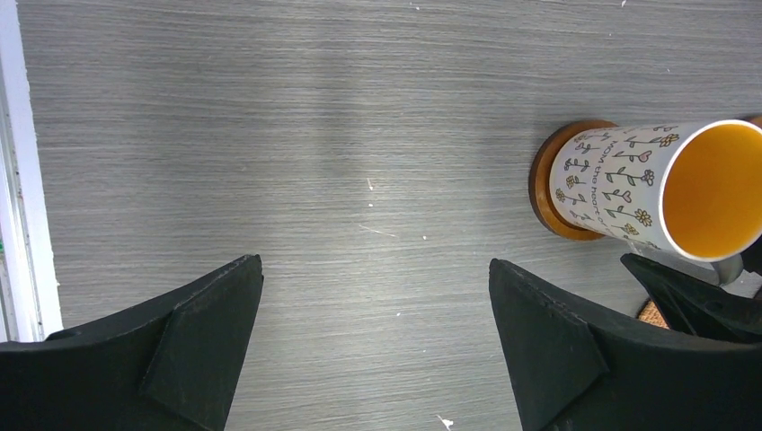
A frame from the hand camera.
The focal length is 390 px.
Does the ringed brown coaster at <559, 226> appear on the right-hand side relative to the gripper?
yes

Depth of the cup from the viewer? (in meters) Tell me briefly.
Close to 0.229 meters.

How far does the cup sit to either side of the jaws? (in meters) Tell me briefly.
Should be 0.165 meters to the right.

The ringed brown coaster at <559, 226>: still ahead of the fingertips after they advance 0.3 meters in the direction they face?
no

